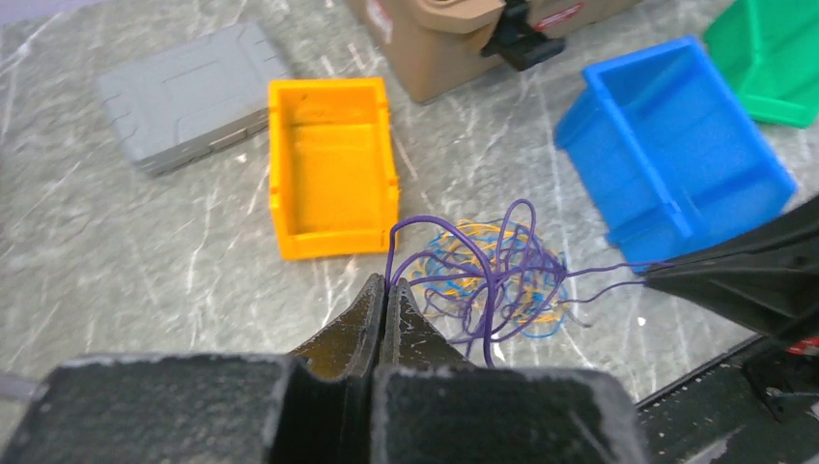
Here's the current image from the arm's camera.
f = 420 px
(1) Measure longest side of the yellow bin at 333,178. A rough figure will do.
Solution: 0.18 metres
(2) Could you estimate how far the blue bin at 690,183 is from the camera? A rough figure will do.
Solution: 0.53 metres
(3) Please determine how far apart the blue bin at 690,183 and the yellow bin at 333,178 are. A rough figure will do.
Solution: 0.45 metres
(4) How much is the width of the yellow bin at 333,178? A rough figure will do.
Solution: 0.12 metres
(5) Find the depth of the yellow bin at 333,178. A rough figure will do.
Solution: 0.49 metres
